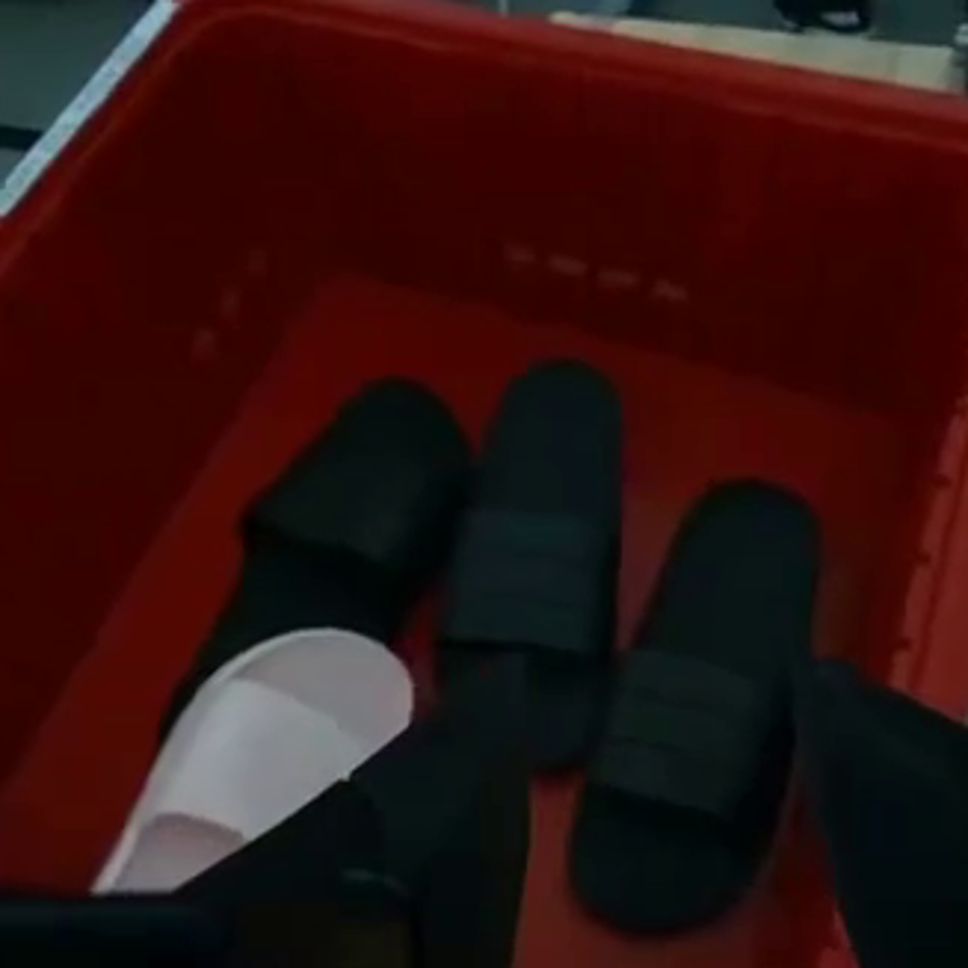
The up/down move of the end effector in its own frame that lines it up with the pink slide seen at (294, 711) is 0.170m down.
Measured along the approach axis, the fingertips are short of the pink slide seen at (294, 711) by 0.293m.
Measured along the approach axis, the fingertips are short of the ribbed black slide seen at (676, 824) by 0.267m.
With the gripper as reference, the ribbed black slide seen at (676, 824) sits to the right.
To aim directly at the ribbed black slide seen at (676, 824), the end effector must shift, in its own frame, down.
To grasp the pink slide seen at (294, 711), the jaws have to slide left.
